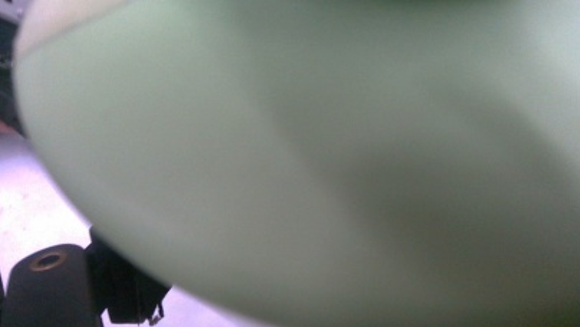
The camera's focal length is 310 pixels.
Give an estimate of the distance between the spot at pixel <58, 214> and the spot at pixel <29, 157>. Use metres. Leave out the unit.
=> 0.078
What's the range from the camera to the spot at pixel <49, 241> in metres? Leave out the unit.
=> 0.254
Estimate how far from the lens the spot at pixel <10, 263> is. Use metres. Leave out the unit.
=> 0.244
What's the length of the vector from the spot at pixel <10, 263> to the spot at pixel <39, 212> in metres? Leave out the unit.
=> 0.042
I want to know how far the spot at pixel <58, 214> is from the camera. Use metres. Leave out the unit.
=> 0.266
If I'm looking through this camera, how far away is the spot at pixel <43, 198> in metres? Leave out the unit.
=> 0.275
How far are the spot at pixel <49, 241> and the spot at pixel <43, 198> from each other in metres? Leave out the unit.
=> 0.044
How far away from the viewer does the spot at pixel <39, 212> sit in metres? Leave out the unit.
=> 0.267
